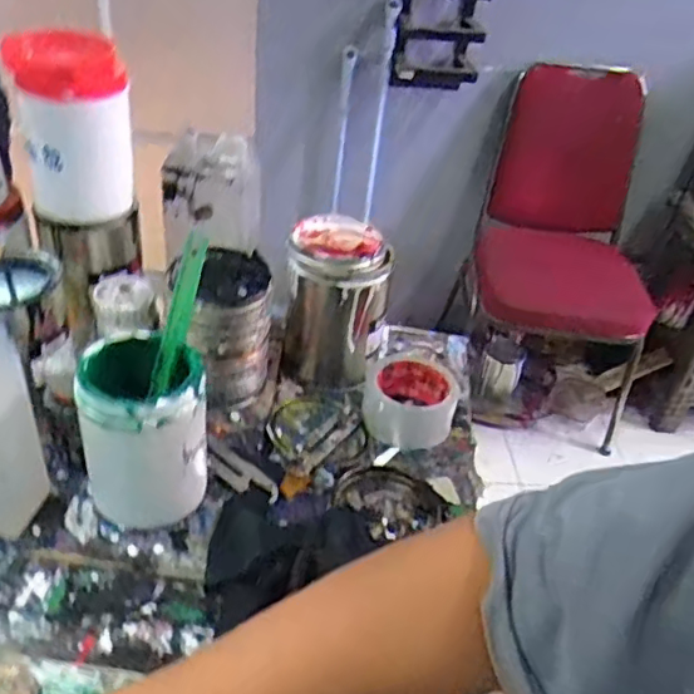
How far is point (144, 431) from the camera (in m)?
0.561
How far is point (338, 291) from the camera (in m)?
0.743
